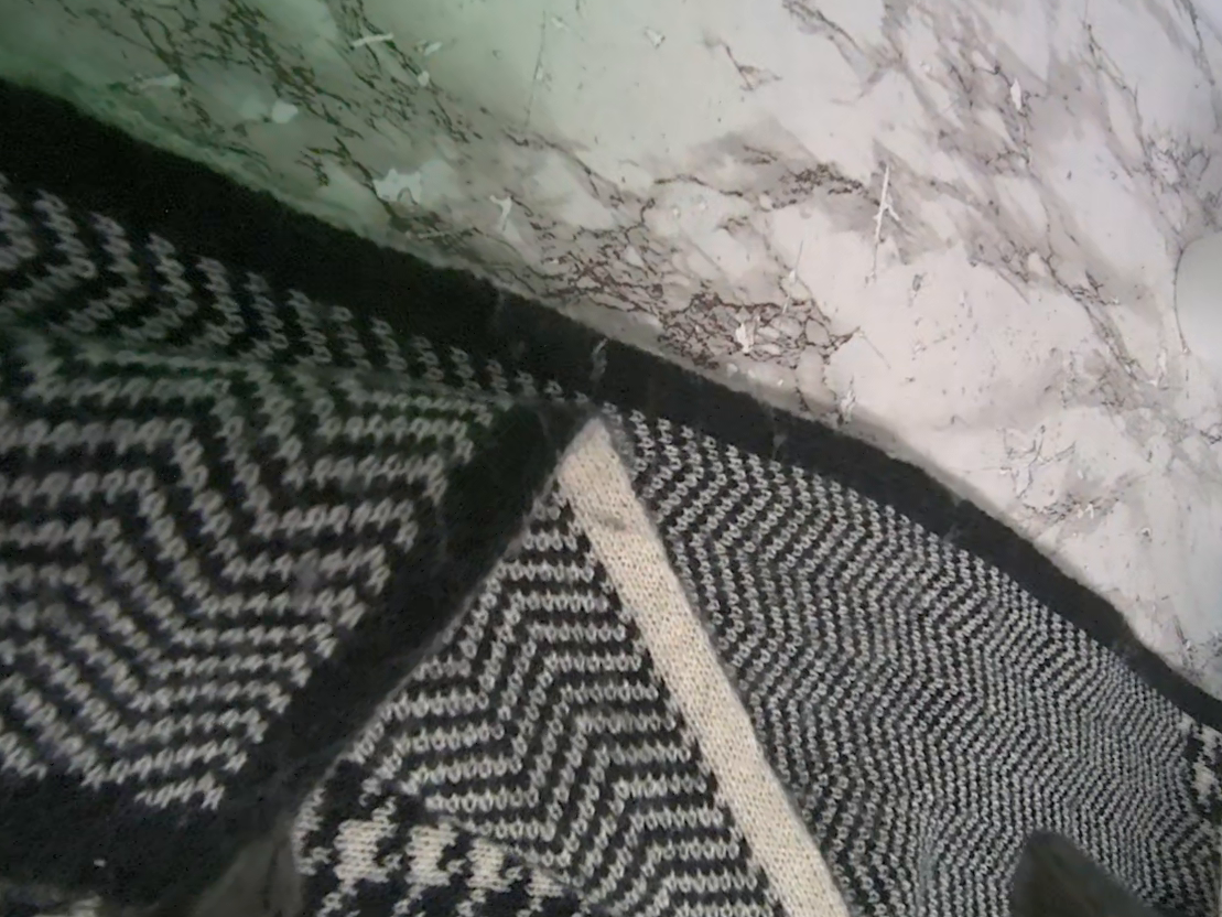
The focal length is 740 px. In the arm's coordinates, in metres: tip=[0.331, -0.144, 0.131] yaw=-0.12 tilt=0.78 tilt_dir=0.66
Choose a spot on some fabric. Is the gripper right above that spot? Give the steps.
Fabric: pixel (115, 525)
Spot straight below the gripper: (421, 704)
Gap right in the picture: about -0.057 m
Gap up in the picture: about 0.039 m
Picture right, in the arm's axes = (cos(yaw), sin(yaw)) = (cos(-0.12), sin(-0.12)) = (0.993, -0.120)
Picture up, in the arm's axes = (-sin(yaw), cos(yaw)) = (0.120, 0.993)
Move = gap right * picture right + gap up * picture up = -0.057 * (0.993, -0.120) + 0.039 * (0.120, 0.993) = (-0.052, 0.046) m
Goal = tip + move = (0.331, -0.144) + (-0.052, 0.046) = (0.279, -0.098) m
Distance to move = sqrt((-0.052)^2 + 0.046^2) = 0.069 m
Lined up (within 0.02 m)? 0.069 >= 0.02, so no
